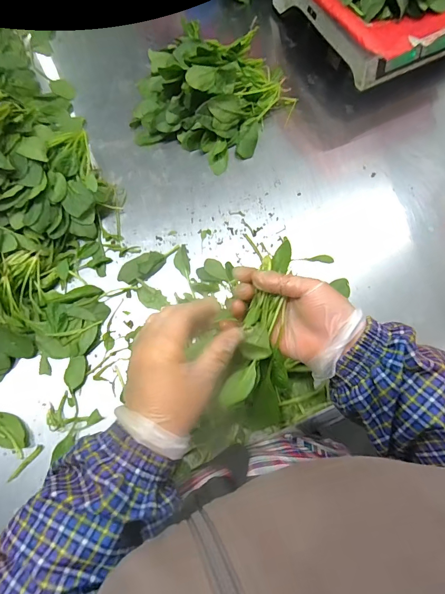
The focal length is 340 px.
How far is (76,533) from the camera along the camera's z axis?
0.782 ft

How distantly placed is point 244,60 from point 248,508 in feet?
2.342

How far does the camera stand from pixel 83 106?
644 mm

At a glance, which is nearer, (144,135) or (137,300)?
(137,300)

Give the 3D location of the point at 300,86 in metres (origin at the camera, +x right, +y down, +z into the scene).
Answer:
(0.159, -0.430, 0.692)

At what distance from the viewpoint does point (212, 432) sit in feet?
1.496

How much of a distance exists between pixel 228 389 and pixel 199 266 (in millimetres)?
269

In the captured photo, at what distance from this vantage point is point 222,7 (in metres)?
0.750

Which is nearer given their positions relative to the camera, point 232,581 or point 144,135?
point 232,581

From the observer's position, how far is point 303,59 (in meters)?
0.679

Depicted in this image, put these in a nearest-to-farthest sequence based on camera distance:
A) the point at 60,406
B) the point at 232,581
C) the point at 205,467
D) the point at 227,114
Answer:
the point at 232,581
the point at 205,467
the point at 60,406
the point at 227,114

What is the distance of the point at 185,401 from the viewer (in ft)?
0.896

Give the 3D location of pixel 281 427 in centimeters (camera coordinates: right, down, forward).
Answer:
(8.2, 18.1, 46.9)

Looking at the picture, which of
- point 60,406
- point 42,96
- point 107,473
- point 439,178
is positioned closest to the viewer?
point 107,473

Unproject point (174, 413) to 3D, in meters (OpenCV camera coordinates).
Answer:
(-0.038, 0.092, 0.267)

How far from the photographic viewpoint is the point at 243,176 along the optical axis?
1.973ft

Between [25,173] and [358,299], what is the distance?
2271mm

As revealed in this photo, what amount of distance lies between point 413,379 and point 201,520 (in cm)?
19.9

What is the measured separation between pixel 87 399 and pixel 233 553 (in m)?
0.351

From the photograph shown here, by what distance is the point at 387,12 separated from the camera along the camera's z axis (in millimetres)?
553

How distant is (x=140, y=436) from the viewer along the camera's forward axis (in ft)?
0.850

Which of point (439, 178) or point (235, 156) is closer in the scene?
point (235, 156)

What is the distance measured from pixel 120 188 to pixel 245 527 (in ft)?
1.766
